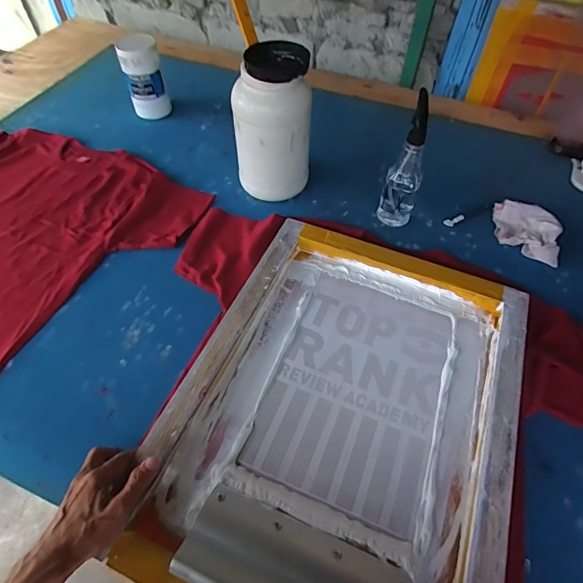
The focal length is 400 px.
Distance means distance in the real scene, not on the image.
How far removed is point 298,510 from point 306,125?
646 mm

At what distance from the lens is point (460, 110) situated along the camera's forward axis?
1.126 meters

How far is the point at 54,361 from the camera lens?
647 mm

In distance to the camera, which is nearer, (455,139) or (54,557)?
(54,557)

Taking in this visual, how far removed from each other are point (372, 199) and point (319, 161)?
168 mm

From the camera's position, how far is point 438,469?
1.812ft

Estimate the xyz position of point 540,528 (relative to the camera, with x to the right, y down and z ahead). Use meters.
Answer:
(0.324, 0.308, 0.521)

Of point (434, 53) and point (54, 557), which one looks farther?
point (434, 53)

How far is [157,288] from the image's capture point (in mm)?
732

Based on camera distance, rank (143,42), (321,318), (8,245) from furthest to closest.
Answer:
(143,42) → (8,245) → (321,318)

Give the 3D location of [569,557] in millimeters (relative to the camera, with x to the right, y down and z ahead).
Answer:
(348, 332, 501)

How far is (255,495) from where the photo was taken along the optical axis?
51.0 cm

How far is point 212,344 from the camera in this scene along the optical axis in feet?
2.053

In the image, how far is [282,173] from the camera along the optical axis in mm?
804

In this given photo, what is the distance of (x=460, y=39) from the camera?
3.862 feet

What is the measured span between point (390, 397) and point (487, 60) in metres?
1.038

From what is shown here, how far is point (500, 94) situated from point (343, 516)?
47.58 inches

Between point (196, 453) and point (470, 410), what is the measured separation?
407mm

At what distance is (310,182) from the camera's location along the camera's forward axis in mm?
909

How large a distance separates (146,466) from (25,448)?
21.7 cm

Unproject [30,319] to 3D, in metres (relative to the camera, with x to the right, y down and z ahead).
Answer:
(-0.448, 0.048, 0.688)

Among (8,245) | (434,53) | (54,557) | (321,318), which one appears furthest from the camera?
(434,53)

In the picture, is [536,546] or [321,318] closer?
[536,546]
